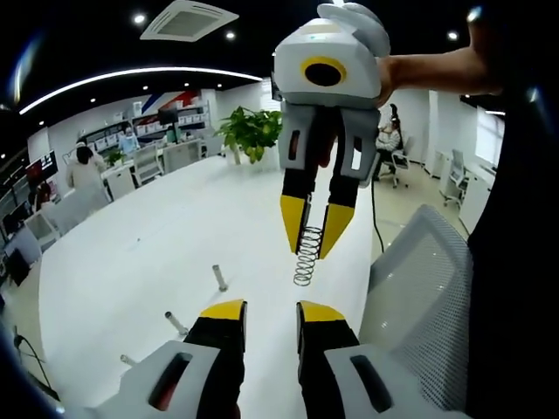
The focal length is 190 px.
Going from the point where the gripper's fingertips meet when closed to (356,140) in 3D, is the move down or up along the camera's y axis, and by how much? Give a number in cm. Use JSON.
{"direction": "up", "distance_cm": 11.8}

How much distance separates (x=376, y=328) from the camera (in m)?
0.22

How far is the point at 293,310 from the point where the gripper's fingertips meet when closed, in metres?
0.17

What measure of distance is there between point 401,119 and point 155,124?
7103 mm

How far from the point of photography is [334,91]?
101 millimetres

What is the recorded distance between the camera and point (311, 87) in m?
0.10

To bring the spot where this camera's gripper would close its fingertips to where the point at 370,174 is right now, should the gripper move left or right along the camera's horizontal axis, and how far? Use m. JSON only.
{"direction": "right", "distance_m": 0.069}

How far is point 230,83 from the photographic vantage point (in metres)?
5.46

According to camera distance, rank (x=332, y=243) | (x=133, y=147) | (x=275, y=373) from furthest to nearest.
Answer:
(x=133, y=147) → (x=275, y=373) → (x=332, y=243)

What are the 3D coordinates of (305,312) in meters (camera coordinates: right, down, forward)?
(0.016, 0.051, 0.091)

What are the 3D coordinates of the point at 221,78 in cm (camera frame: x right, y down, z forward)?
(-192.9, -496.9, 501.5)

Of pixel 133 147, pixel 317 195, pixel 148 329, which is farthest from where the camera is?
pixel 133 147

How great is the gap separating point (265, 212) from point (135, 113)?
19.330ft

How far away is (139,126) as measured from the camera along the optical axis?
375.7cm

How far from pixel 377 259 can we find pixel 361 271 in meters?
0.04

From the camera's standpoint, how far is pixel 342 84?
0.09 metres

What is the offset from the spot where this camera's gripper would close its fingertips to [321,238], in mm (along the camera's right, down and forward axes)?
(32, -43, 22)

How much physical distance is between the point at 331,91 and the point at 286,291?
29.0 centimetres

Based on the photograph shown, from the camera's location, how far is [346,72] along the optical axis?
80 mm

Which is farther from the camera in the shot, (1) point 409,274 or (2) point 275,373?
(1) point 409,274

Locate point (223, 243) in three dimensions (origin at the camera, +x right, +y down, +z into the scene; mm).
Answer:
(-122, 61, 416)

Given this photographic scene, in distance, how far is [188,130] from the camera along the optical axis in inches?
203.75

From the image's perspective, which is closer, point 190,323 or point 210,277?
point 190,323

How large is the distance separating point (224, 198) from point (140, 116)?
5.59 meters

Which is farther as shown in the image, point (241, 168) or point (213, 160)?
point (213, 160)

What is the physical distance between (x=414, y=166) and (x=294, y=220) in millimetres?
5951

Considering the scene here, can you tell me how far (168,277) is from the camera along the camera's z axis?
323 mm
